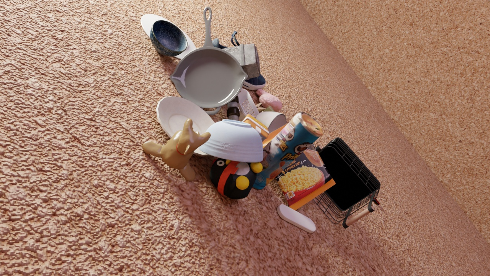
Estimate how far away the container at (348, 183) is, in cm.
108.5
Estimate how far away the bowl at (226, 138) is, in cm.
80.0
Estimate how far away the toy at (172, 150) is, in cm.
73.7
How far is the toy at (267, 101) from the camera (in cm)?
129.2
